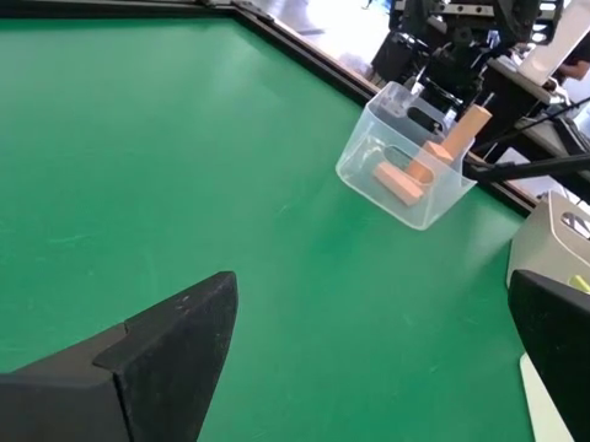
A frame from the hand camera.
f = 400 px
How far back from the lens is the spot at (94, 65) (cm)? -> 38.4 centimeters
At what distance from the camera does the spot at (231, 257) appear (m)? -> 0.282 meters
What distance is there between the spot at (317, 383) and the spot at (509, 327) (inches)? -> 9.5 inches
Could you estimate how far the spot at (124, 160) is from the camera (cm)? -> 30.8 centimeters
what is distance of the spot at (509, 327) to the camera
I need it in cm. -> 37.3 centimeters
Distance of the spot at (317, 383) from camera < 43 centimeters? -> Yep
